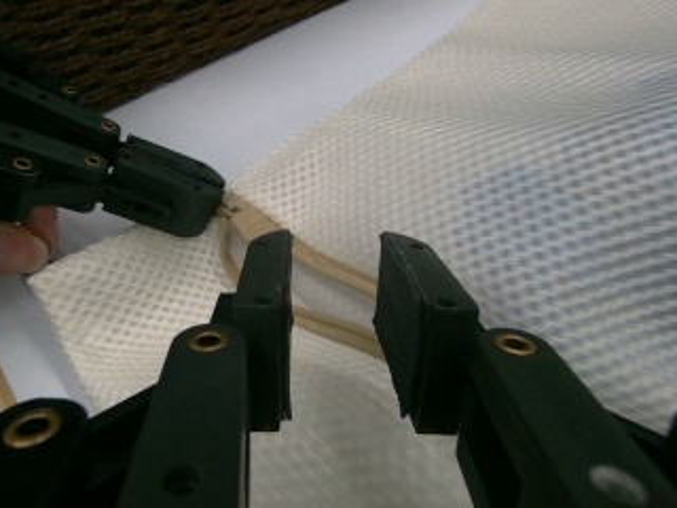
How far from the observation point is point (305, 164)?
200mm

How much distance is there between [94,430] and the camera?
0.058 metres

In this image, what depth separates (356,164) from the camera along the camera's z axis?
0.629 ft

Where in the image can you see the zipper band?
(335, 267)

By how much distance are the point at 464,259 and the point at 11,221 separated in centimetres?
13.9

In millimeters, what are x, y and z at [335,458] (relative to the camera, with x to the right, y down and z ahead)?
(-1, 43, 97)

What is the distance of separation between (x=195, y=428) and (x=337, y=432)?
0.183ft

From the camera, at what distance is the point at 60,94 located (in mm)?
168

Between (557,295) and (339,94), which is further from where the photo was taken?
(339,94)

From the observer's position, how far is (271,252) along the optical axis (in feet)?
0.304

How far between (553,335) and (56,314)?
0.166 metres

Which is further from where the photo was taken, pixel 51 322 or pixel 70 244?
pixel 70 244

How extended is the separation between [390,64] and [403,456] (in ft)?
0.808

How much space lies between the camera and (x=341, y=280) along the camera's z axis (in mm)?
163

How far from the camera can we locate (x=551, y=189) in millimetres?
158

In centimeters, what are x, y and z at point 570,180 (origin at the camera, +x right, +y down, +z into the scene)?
(7.5, -2.4, 15.7)

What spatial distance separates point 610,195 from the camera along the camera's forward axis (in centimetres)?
14.5

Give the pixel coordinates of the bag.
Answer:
[504, 159]

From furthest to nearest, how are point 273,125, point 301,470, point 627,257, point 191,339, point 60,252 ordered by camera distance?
point 273,125 → point 60,252 → point 627,257 → point 301,470 → point 191,339
